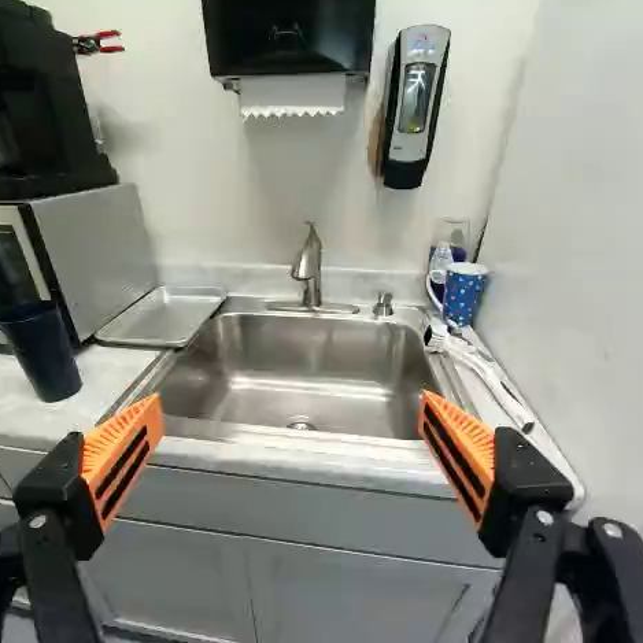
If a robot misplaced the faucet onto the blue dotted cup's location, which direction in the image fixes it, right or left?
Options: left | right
left
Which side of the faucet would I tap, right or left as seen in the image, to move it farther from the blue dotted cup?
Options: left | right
right
